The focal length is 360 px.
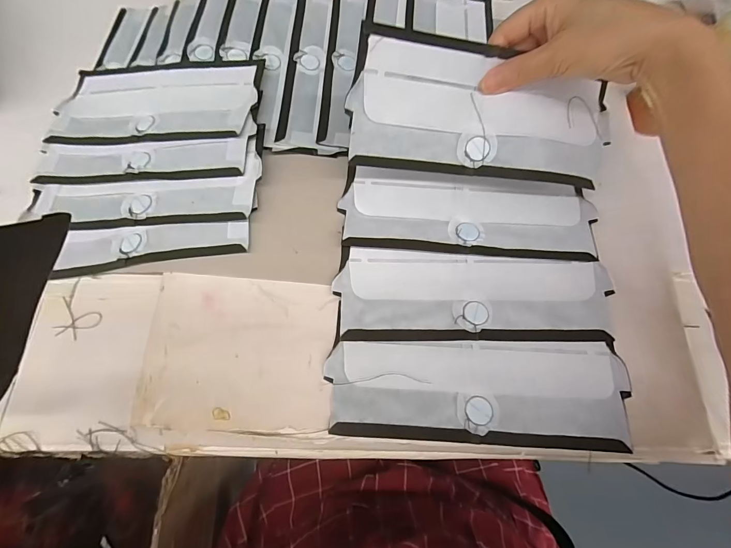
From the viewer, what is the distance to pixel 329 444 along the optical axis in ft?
0.91

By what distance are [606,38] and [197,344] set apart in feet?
1.28

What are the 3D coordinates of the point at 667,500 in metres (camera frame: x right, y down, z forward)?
(0.427, 0.320, 0.501)

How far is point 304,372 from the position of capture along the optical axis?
0.967 feet

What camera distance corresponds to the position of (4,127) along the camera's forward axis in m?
0.39

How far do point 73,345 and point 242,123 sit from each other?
0.846 ft

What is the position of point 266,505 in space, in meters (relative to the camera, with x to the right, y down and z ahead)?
(-0.126, 0.295, 0.453)

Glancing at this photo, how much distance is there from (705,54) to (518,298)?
204 millimetres

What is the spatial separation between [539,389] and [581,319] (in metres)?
0.07

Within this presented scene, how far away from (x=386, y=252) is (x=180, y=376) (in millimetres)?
204

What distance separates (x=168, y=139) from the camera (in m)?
0.37

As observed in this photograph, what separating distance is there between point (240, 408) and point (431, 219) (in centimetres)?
23.4

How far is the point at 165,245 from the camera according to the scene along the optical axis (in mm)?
332

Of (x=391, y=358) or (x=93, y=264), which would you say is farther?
(x=93, y=264)

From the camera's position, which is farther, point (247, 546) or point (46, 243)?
point (247, 546)

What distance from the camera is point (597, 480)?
23.12 inches

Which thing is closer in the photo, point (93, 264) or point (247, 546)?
point (93, 264)

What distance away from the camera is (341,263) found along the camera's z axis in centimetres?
32.7

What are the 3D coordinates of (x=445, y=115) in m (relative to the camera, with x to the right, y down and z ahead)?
(0.072, -0.142, 0.318)

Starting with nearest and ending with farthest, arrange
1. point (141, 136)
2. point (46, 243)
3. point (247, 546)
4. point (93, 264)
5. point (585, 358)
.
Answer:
point (46, 243) < point (585, 358) < point (93, 264) < point (141, 136) < point (247, 546)

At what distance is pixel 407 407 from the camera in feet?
0.93

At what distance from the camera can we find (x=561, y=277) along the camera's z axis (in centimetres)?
32.3

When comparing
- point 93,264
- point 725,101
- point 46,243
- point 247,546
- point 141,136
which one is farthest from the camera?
point 247,546
